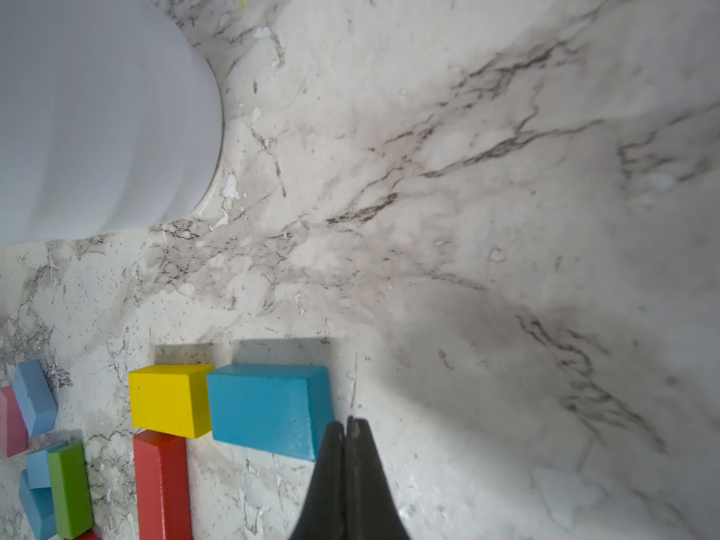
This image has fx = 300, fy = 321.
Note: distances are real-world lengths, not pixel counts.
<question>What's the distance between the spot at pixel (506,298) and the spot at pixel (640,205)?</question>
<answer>About 0.038 m.</answer>
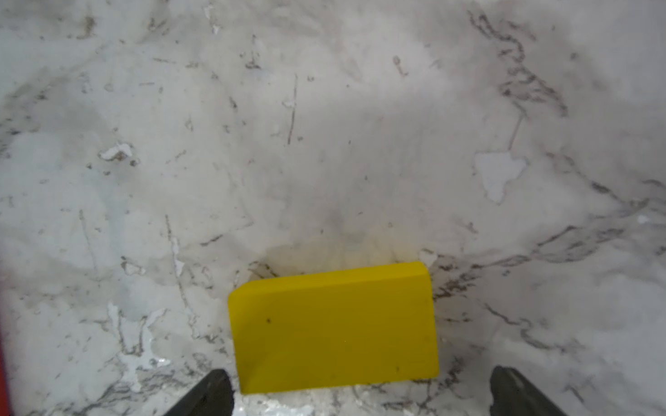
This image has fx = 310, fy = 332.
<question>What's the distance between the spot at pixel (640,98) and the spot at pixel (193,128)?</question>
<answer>About 0.143 m.</answer>
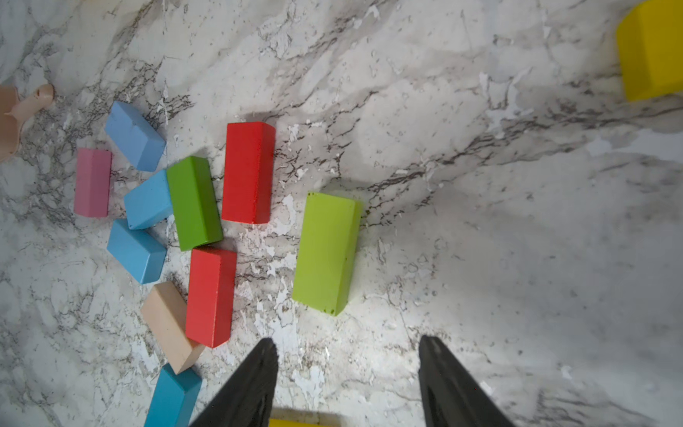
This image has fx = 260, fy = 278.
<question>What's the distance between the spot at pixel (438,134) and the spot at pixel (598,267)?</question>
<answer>About 0.086 m.</answer>
